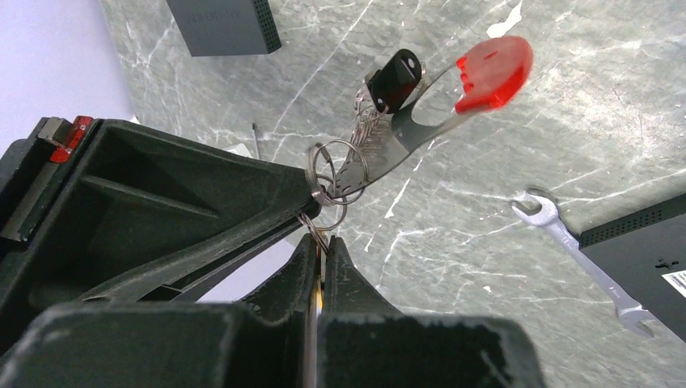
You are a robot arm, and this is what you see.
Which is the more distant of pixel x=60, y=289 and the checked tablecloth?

No checked tablecloth visible

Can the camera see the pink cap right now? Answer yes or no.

No

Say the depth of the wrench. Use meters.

0.379

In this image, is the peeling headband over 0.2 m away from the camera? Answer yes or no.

Not in this picture

